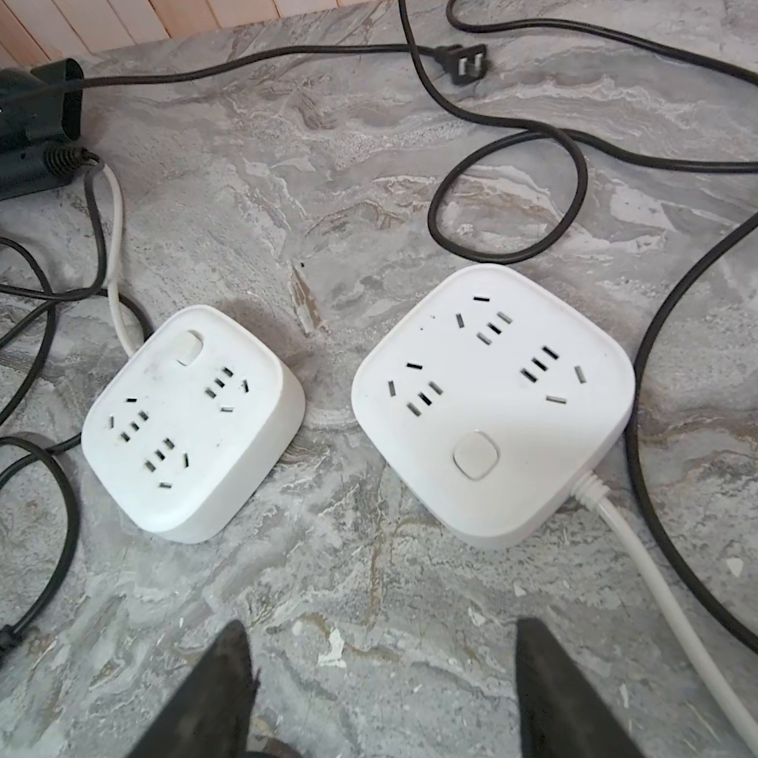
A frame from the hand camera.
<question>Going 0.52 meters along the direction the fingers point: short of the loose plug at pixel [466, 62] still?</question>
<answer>no</answer>
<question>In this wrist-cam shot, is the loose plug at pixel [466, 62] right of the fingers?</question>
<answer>yes</answer>
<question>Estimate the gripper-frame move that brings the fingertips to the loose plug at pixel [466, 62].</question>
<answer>right by 0.053 meters; up by 0.105 meters; forward by 0.339 meters</answer>
